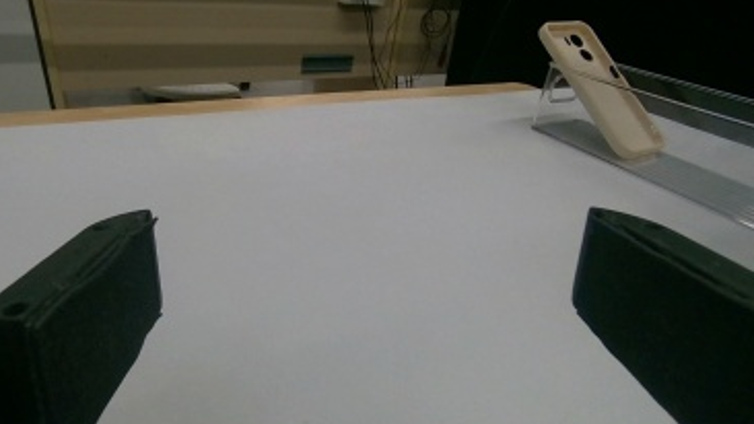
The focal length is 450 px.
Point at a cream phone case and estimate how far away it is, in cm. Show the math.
Location: (567, 38)
Edge pixels: (558, 22), (645, 155)
Span in the image = sqrt((645 - 558)^2 + (155 - 22)^2) = 159 px
True span: about 17.3 cm
Distance from the camera = focal length * true span / span in the image = 450 * 17.3 / 159 = 49.0 cm
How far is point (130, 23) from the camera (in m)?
1.310
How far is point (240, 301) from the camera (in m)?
0.227
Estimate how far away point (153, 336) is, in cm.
20.2
